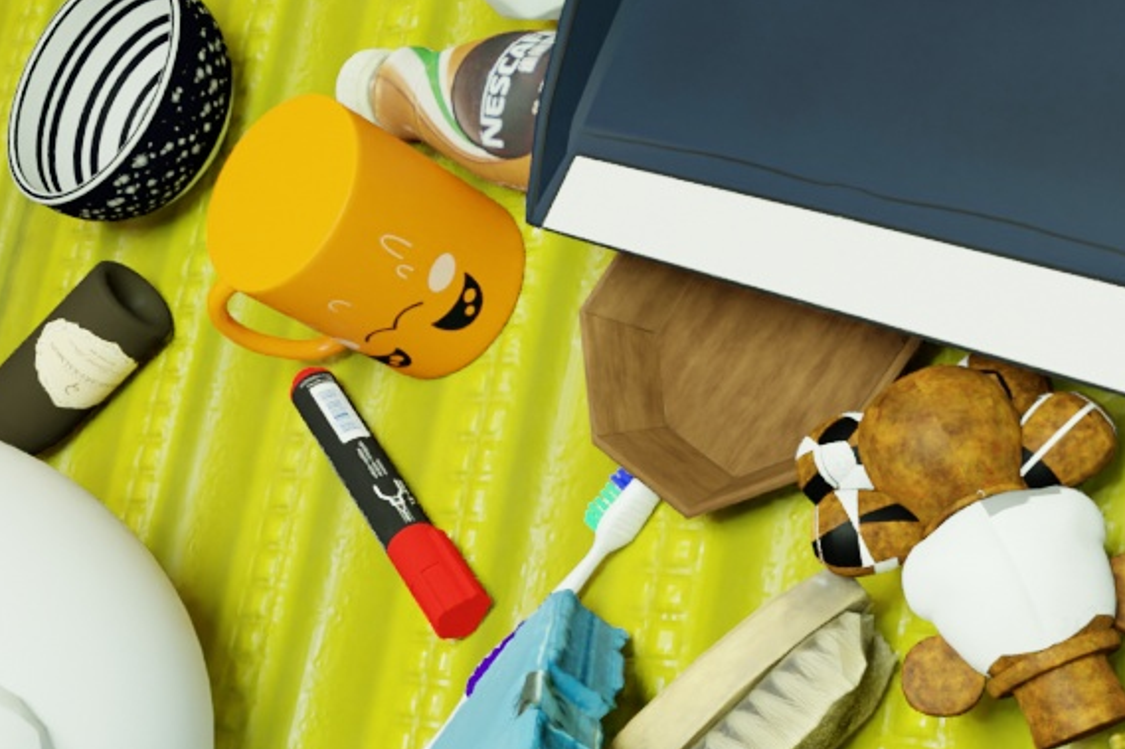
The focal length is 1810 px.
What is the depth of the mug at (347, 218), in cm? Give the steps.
Edges: (207, 236), (523, 236)
Physical size ≈ 12.1 cm
Size in pixels = 523 − 207 = 316 px
Distance = focal length × physical size ÷ size in pixels = 1810 × 12.1 ÷ 316 = 69.3 cm
